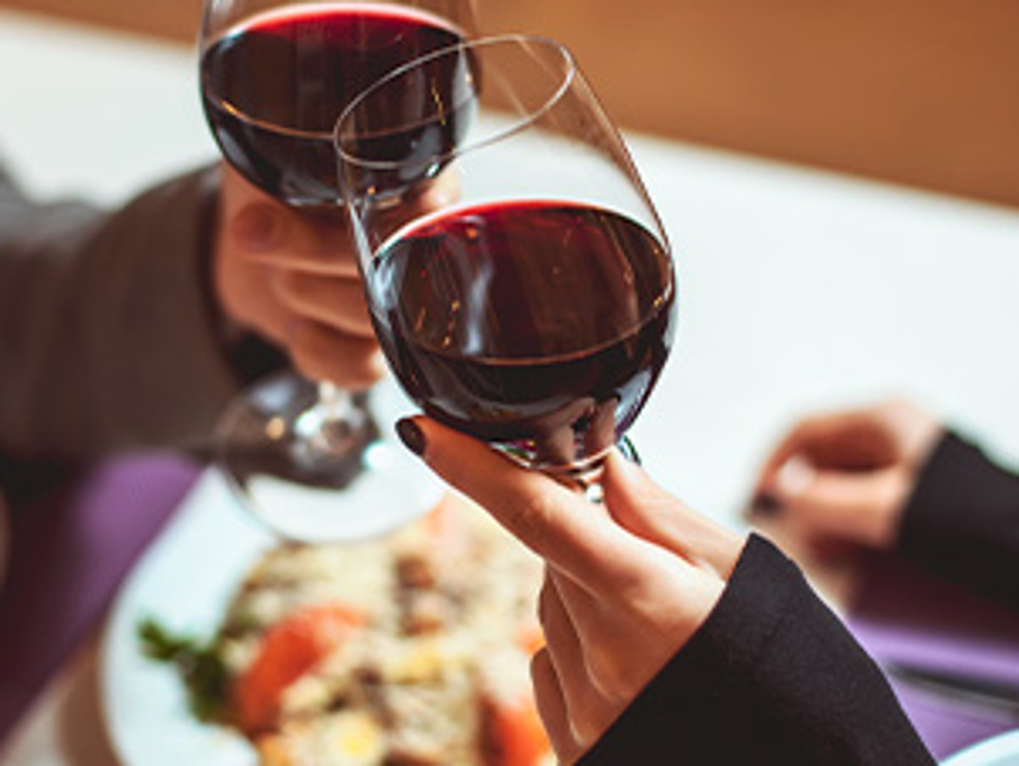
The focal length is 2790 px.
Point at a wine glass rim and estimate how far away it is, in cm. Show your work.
Pixel: (440, 55)
Endpoints: (335, 140), (575, 62)
Size in pixels = √((575 − 335)² + (140 − 62)²) = 252 px
True size ≈ 6.4 cm
Distance = focal length × true size ÷ size in pixels = 2790 × 6.4 ÷ 252 = 70.9 cm
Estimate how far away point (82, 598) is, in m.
0.979
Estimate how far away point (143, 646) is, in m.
0.919
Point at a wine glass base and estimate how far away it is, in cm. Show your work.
Pixel: (322, 463)
Endpoints: (221, 426), (436, 501)
Size in pixels = √((436 − 221)² + (501 − 426)²) = 228 px
True size ≈ 7.7 cm
Distance = focal length × true size ÷ size in pixels = 2790 × 7.7 ÷ 228 = 94.2 cm
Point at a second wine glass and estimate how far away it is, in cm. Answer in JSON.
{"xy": [514, 275], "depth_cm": 71.2}
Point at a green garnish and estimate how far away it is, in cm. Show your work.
Pixel: (190, 666)
Endpoints: (143, 619), (224, 717)
Size in pixels = √((224 − 143)² + (717 − 619)²) = 127 px
True size ≈ 4.1 cm
Distance = focal length × true size ÷ size in pixels = 2790 × 4.1 ÷ 127 = 90.1 cm
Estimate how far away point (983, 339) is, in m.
1.103
